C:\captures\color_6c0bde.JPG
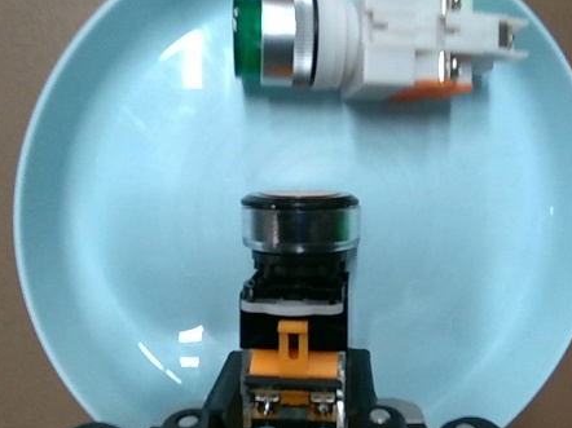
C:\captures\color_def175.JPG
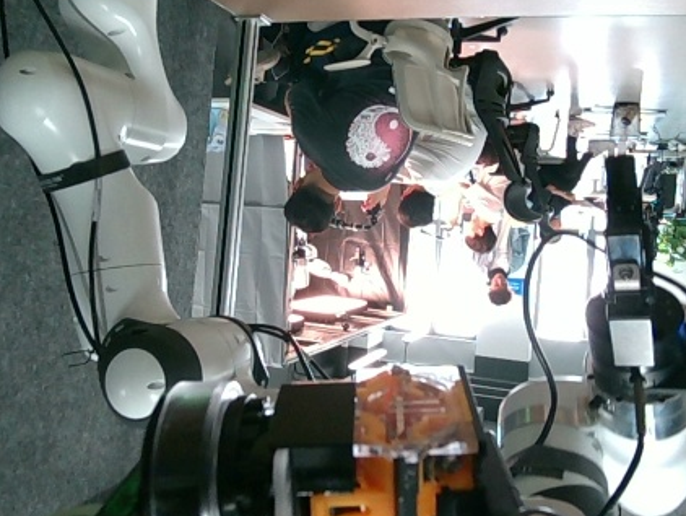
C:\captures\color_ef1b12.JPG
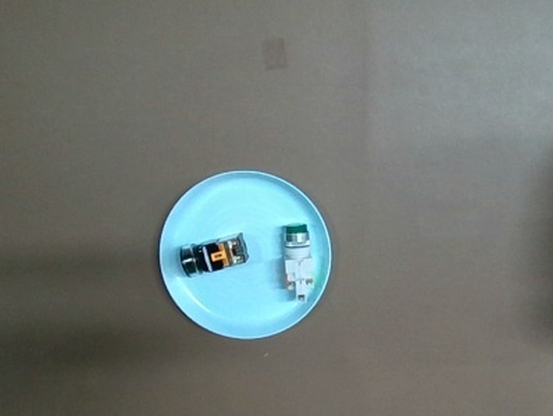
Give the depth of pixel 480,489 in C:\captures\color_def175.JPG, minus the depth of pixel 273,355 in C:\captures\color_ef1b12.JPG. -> -480mm
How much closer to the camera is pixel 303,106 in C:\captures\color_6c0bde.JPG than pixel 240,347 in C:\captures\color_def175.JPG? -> 471mm
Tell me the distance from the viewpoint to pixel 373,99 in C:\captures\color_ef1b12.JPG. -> approx. 578mm
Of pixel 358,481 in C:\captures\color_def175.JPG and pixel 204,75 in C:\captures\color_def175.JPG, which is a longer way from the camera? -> pixel 204,75 in C:\captures\color_def175.JPG
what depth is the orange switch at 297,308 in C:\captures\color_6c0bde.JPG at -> approx. 138mm
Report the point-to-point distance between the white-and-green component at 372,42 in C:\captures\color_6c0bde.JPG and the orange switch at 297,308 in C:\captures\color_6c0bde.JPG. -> approx. 75mm
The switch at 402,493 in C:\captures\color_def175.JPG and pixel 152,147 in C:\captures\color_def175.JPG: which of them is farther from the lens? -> pixel 152,147 in C:\captures\color_def175.JPG
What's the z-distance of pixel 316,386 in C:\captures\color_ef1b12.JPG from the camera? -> approx. 612mm
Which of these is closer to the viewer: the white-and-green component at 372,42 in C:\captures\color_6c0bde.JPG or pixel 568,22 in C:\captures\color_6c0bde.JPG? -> the white-and-green component at 372,42 in C:\captures\color_6c0bde.JPG
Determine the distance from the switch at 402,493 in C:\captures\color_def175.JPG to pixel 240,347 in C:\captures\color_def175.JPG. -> approx. 533mm
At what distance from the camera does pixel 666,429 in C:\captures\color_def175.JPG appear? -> approx. 504mm
